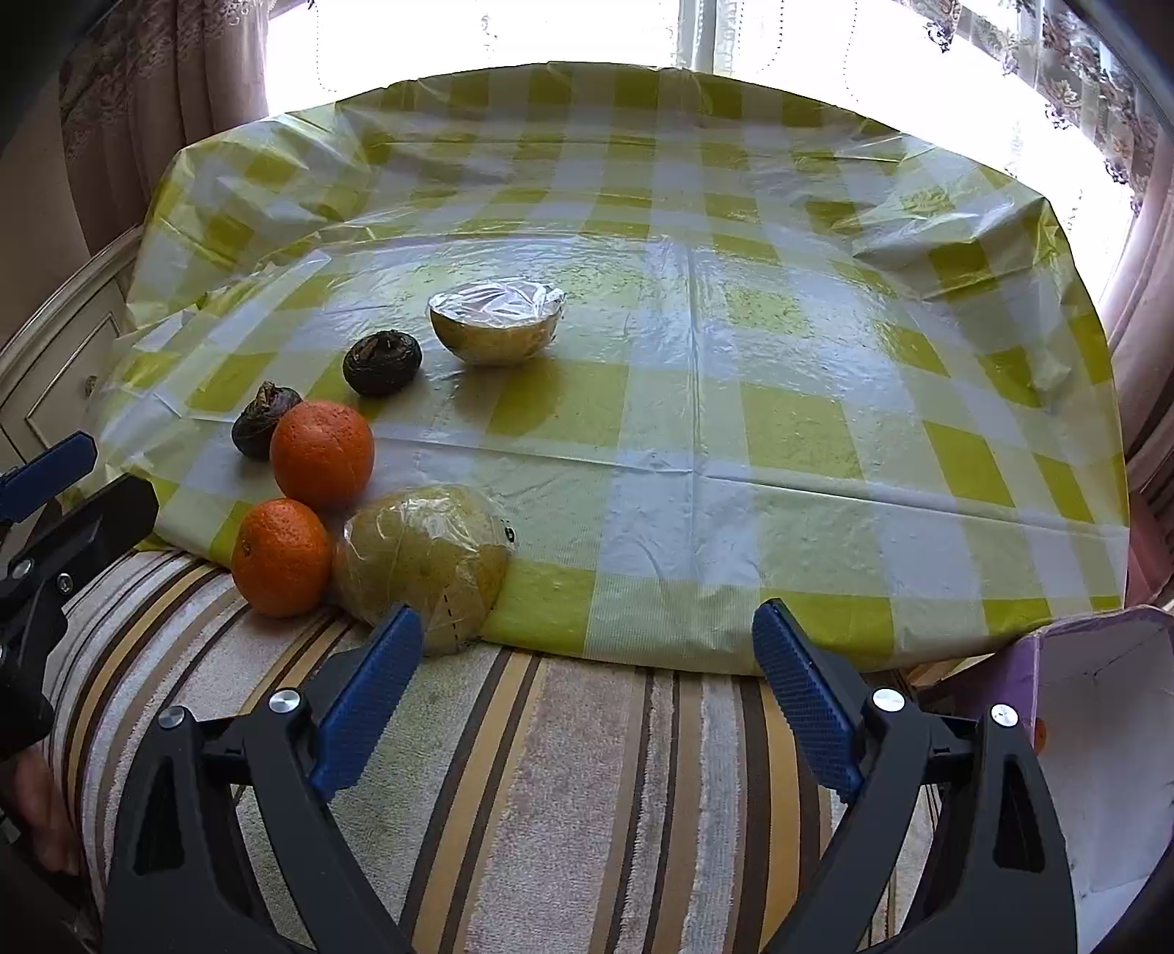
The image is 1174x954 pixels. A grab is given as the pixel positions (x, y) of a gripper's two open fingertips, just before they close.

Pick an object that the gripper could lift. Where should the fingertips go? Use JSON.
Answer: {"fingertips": [[417, 354], [586, 327]]}

